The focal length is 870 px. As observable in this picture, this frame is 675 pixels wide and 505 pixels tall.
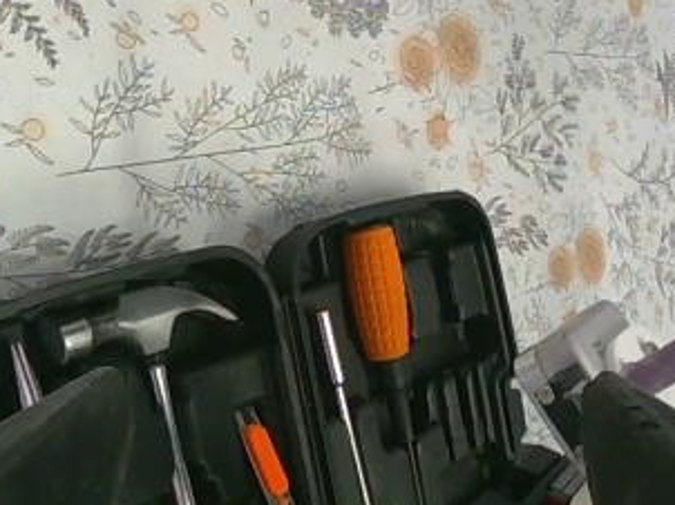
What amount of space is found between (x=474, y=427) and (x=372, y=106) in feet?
0.574

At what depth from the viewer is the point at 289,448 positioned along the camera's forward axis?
35.8 centimetres

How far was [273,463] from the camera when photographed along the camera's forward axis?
0.350 meters

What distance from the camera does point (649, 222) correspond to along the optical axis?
658 millimetres

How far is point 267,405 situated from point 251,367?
1.8 cm

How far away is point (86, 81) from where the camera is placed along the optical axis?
0.337 metres

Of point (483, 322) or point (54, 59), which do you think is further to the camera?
point (483, 322)

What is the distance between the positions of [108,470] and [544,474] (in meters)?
0.184

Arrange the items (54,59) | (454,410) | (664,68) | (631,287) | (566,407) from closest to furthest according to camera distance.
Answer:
(566,407) → (54,59) → (454,410) → (631,287) → (664,68)

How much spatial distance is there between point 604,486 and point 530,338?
0.413 meters

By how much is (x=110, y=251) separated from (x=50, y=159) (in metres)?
0.041

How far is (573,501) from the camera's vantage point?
265mm

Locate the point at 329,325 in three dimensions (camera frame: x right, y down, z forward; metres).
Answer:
(-0.003, 0.032, 0.385)

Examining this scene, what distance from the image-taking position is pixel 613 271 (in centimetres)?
61.4

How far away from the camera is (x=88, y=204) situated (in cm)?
33.4

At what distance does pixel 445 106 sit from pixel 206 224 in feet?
0.590

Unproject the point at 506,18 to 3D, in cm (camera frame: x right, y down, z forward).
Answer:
(10.5, -14.4, 53.6)

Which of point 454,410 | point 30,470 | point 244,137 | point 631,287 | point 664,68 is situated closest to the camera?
point 30,470

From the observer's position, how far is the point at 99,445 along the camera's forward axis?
13.0 cm

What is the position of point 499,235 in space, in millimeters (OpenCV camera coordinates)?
(97, -10, 518)

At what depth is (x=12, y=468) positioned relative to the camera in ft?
0.326

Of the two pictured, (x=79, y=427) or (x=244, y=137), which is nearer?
(x=79, y=427)

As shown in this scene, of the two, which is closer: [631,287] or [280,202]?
[280,202]
